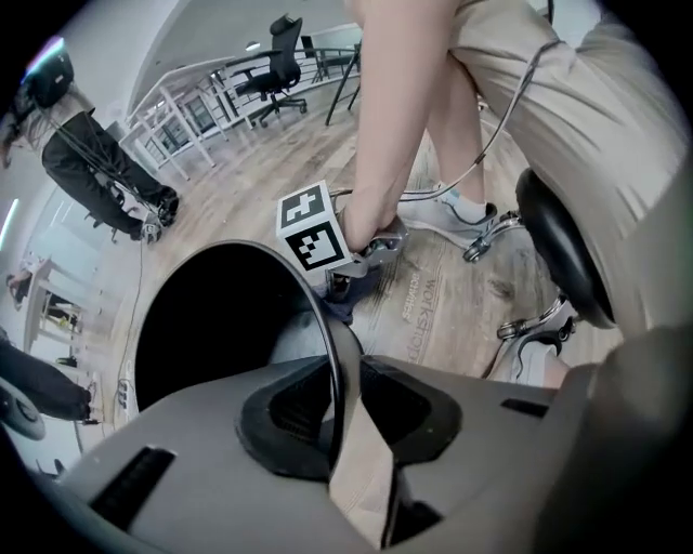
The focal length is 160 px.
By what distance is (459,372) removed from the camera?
0.842ft

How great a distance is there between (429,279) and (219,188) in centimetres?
106.3

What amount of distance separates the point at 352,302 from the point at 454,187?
31.7 centimetres

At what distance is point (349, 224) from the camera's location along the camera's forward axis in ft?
0.638

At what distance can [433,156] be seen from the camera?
21.45 inches

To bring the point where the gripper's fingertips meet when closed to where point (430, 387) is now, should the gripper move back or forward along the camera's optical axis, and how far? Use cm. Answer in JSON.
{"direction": "back", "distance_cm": 5.3}

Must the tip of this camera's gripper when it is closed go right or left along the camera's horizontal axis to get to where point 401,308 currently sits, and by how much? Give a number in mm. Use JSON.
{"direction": "right", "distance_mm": 101}

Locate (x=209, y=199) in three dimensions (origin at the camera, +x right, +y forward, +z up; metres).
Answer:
(-0.731, 0.660, 0.403)

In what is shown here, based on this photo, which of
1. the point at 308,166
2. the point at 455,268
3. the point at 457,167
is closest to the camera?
the point at 457,167

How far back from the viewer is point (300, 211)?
0.162m

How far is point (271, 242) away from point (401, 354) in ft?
1.451

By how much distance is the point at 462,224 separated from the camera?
1.021ft

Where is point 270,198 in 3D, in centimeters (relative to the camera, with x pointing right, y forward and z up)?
(-29.5, 54.6, 29.2)

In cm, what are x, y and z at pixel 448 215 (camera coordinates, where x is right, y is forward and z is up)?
(22.1, 31.7, 13.3)

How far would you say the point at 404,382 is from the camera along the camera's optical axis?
0.210ft

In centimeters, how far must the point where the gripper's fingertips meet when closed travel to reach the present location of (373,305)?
23.2

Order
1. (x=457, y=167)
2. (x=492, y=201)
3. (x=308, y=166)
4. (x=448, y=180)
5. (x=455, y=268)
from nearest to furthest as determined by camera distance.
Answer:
(x=457, y=167) < (x=448, y=180) < (x=455, y=268) < (x=492, y=201) < (x=308, y=166)

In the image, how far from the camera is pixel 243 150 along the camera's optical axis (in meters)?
0.890

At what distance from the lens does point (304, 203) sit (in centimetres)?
16.6

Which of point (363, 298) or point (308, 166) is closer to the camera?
point (363, 298)

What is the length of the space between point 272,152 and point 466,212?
3.303 ft

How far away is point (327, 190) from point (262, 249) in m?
0.100

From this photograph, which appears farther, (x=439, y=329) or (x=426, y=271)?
(x=426, y=271)

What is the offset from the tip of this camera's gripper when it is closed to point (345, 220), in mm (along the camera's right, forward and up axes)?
(-11, 85, 122)

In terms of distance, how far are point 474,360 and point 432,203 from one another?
347mm

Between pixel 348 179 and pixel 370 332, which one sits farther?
pixel 348 179

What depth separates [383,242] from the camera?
0.741ft
